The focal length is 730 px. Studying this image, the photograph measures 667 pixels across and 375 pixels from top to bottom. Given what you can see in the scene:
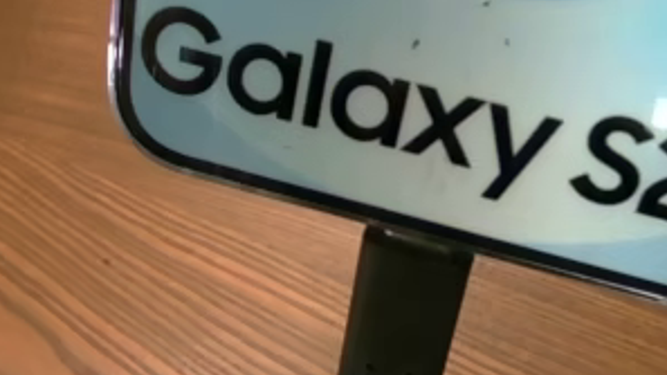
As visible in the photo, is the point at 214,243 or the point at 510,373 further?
the point at 214,243

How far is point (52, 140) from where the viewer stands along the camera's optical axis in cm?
53.5

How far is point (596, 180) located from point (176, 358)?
407 millimetres

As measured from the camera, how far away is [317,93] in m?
0.07

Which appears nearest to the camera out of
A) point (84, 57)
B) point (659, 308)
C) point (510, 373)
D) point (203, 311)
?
point (659, 308)

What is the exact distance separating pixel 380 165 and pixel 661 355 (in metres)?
0.28

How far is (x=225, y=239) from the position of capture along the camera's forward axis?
438mm

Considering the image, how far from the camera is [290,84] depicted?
0.07 meters

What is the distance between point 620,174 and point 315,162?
0.03 metres

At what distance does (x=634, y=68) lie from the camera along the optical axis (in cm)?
5.9

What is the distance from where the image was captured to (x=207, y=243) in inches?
17.48

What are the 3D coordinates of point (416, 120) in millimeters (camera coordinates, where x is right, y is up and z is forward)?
(8, 6, 66)

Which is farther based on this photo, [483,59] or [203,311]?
[203,311]

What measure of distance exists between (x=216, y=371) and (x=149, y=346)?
2.14 inches

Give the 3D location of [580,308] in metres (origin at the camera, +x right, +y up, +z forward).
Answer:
(0.113, -0.055, 0.326)

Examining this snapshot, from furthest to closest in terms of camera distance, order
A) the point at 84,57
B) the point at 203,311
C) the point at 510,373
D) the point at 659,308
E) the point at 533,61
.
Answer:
1. the point at 84,57
2. the point at 203,311
3. the point at 510,373
4. the point at 659,308
5. the point at 533,61

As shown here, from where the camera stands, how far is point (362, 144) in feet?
0.22

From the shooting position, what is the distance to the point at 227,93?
7.0cm

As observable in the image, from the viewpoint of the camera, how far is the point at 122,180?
49.1 centimetres

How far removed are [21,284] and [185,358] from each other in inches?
6.25

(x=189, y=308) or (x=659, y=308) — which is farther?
(x=189, y=308)

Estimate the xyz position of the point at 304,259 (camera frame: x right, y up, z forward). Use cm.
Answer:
(-1.6, -4.0, 40.7)
